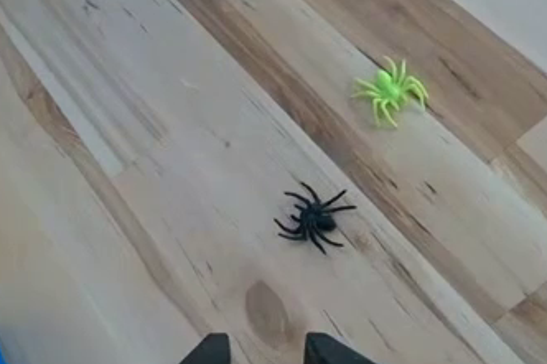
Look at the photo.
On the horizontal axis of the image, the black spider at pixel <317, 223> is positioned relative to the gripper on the right.
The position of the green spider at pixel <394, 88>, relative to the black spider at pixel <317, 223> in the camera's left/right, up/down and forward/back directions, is 3.5 centimeters to the right, 6.0 centimeters up and 0.2 centimeters forward.
